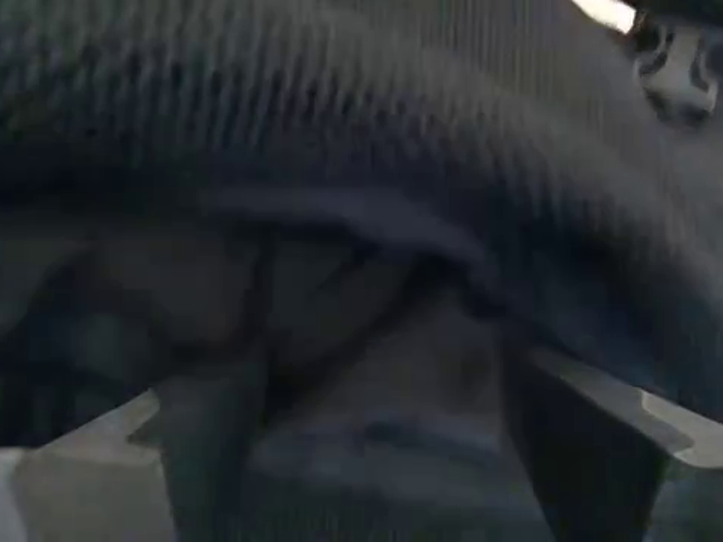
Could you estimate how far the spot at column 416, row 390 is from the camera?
~10.3 centimetres.

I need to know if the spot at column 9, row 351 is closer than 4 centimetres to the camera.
No.

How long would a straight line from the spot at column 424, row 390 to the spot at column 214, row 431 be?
~4.7 centimetres.

